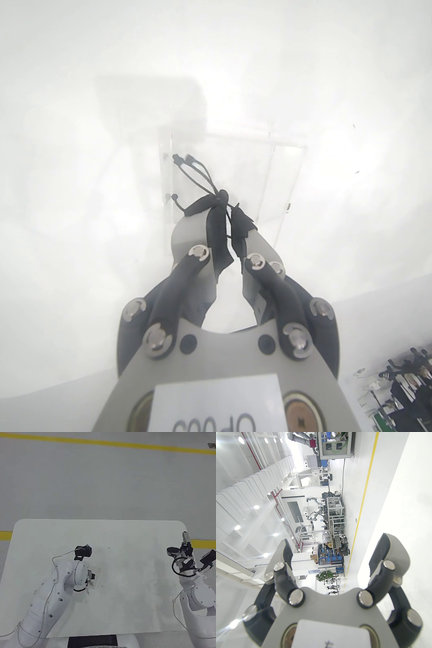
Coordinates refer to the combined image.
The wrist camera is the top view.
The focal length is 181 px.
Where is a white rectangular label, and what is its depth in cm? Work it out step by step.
Location: (218, 402)
Opposite edges: (152, 402), (282, 402)
Size in the image = 282 - 152 = 130 px
True size ≈ 3.4 cm
Depth = focal length * true size / size in the image = 181 * 3.4 / 130 = 4.7 cm
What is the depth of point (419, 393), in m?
2.366
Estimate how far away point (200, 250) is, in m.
0.094
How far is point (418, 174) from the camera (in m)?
0.200
